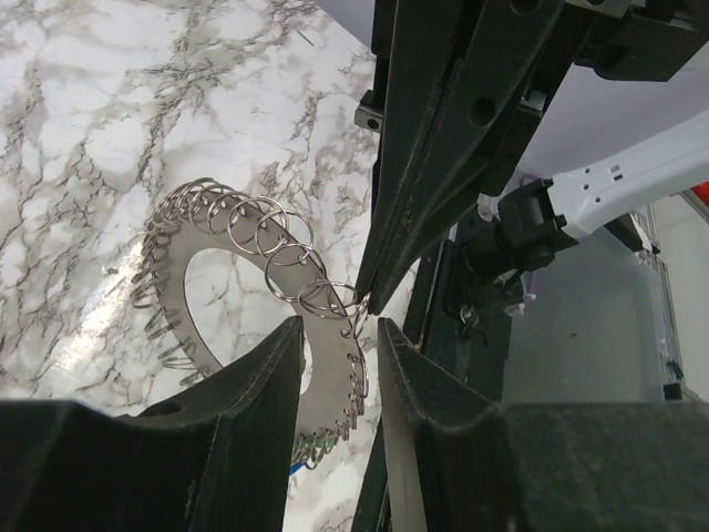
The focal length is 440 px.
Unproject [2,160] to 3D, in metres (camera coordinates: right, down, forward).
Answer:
(-0.273, -0.085, 0.330)

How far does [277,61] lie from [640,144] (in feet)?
1.367

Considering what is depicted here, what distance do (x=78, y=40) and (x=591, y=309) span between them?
2.547ft

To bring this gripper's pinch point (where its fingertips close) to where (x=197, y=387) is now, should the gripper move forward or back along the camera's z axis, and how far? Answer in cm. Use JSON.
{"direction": "back", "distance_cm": 6.3}

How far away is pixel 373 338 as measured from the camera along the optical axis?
0.459 m

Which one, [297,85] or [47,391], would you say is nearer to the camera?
[47,391]

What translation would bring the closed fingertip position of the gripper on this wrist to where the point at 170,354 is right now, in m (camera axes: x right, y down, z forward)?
(-0.143, 0.047, 0.196)

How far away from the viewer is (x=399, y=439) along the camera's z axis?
0.075 meters

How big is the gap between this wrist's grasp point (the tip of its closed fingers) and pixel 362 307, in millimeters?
20

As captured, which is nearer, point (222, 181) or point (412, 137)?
point (412, 137)

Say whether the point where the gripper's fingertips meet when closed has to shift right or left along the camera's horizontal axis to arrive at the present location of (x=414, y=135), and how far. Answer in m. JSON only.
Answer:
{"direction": "right", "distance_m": 0.026}

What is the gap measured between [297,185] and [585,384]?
50.4 centimetres

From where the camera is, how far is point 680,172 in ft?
1.273

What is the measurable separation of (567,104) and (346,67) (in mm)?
361

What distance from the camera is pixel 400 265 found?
0.158 metres

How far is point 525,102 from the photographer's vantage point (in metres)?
0.162

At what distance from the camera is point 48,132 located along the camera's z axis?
356 millimetres

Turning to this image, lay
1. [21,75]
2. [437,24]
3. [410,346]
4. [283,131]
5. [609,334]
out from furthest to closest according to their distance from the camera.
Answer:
[609,334] → [283,131] → [21,75] → [437,24] → [410,346]

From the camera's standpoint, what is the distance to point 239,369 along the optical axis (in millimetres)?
95

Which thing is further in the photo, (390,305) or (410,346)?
(390,305)

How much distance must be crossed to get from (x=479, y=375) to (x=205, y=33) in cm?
50.8

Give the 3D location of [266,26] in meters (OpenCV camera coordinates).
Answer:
(-0.116, -0.312, 0.547)

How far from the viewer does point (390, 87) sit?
0.479 ft

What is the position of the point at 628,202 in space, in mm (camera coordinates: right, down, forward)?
(268, -68, 424)

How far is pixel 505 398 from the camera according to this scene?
0.533 meters

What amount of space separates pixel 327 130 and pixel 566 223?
29.8cm

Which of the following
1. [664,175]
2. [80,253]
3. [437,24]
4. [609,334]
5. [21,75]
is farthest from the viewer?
[609,334]
